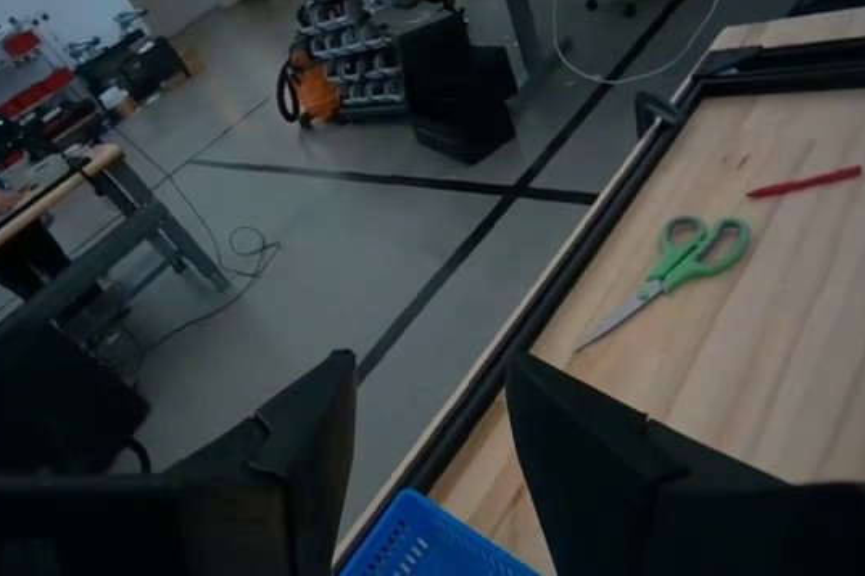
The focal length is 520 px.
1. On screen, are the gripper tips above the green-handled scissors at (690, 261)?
no
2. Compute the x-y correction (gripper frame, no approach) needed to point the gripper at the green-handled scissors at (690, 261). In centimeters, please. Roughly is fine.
right: 26 cm, then down: 8 cm
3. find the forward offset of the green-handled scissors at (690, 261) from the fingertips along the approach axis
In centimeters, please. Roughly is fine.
35 cm
